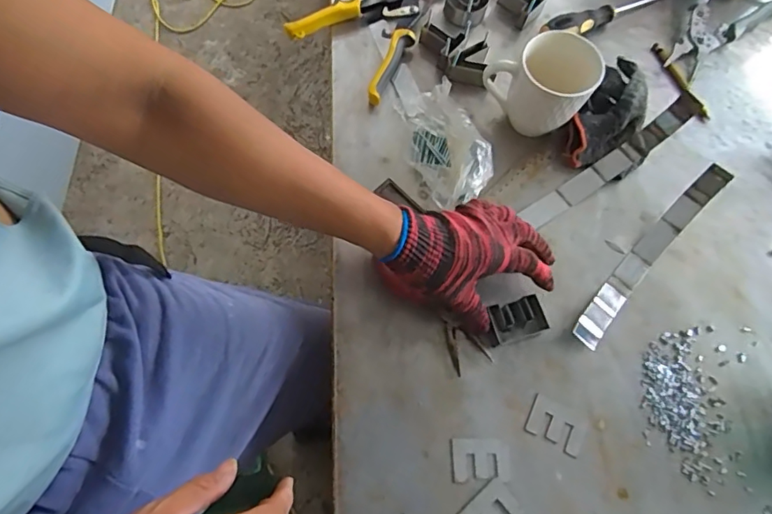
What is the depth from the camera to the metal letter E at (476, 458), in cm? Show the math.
Opposite edges: (451, 459), (509, 459)
Real span parallel to the image plane ≈ 5.4 cm
Span in the image = 509 - 451 = 58 px
Focal length ≈ 520 px
Distance = focal length × real span / span in the image = 520 × 5.4 / 58 = 48.4 cm
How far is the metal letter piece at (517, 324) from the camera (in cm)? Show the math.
Opposite edges: (486, 339), (547, 321)
Real span parallel to the image plane ≈ 6.5 cm
Span in the image = √((547 - 486)² + (339 - 321)²) = 64 px
Distance = focal length × real span / span in the image = 520 × 6.5 / 64 = 52.8 cm
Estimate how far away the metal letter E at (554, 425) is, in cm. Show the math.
Opposite edges: (528, 411), (583, 442)
Real span parallel to the image plane ≈ 6.1 cm
Span in the image = √((583 - 528)² + (442 - 411)²) = 63 px
Distance = focal length × real span / span in the image = 520 × 6.1 / 63 = 50.3 cm
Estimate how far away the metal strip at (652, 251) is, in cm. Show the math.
Opposite edges: (719, 166), (579, 341)
Real span parallel to the image plane ≈ 23.6 cm
Span in the image = √((719 - 579)² + (341 - 166)²) = 224 px
Distance = focal length × real span / span in the image = 520 × 23.6 / 224 = 54.8 cm
